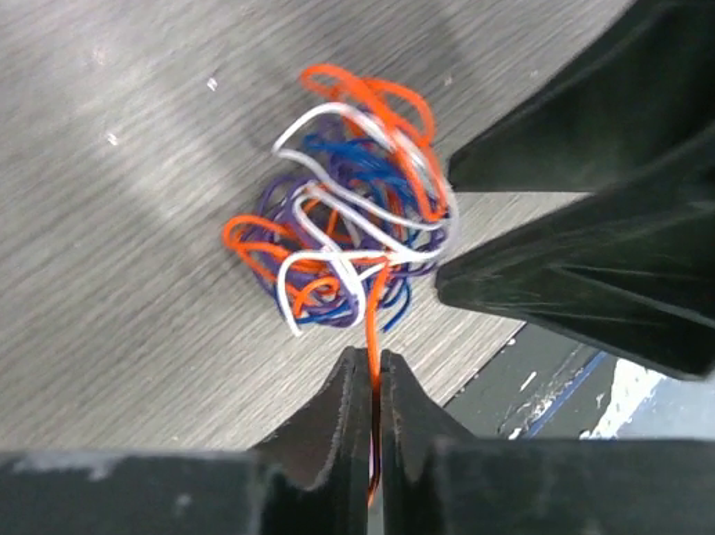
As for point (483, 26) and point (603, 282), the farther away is point (483, 26).
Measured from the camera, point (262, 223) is 18.3 centimetres away.
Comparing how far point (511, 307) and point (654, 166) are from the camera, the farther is point (511, 307).
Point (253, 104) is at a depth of 18.2 centimetres.
